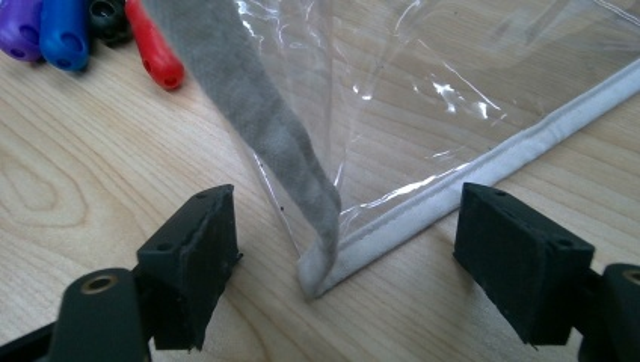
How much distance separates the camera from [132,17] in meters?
0.142

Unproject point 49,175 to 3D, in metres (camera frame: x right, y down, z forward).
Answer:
(-0.098, -0.002, 0.118)

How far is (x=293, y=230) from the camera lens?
10.9cm

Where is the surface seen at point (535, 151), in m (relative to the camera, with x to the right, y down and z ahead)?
(0.082, -0.011, 0.124)

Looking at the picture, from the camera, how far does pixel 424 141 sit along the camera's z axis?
12.7cm

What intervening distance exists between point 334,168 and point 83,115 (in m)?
0.104

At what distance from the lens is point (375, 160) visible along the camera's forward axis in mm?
122

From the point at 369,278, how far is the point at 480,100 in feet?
0.297

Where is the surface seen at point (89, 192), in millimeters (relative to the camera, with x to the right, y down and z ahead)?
(-81, 4, 115)

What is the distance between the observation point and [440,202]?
11.4 centimetres

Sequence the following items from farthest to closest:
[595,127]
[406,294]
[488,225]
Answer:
[595,127] → [406,294] → [488,225]

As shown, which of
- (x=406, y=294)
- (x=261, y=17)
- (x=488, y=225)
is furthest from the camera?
(x=261, y=17)

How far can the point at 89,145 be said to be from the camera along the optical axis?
0.411 ft

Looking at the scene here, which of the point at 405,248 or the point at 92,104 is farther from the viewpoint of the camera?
the point at 92,104

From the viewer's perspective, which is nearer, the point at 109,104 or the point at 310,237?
the point at 310,237

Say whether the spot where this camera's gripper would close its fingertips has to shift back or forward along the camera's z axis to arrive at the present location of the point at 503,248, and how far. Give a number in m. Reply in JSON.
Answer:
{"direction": "back", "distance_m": 0.041}

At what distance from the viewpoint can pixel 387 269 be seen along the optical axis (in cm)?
10.3

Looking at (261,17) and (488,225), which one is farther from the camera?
(261,17)

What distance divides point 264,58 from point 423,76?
0.071 metres

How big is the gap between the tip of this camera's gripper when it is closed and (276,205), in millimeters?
24

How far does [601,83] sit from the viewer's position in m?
0.142

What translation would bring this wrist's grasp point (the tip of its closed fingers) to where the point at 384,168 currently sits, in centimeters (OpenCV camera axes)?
(1.5, -1.1, 0.9)

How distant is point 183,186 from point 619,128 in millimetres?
171

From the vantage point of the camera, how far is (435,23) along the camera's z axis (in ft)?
0.537

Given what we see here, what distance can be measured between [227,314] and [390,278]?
5.0 centimetres

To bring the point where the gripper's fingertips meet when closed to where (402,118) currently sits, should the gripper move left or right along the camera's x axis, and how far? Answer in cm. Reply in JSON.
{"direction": "right", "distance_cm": 2.5}
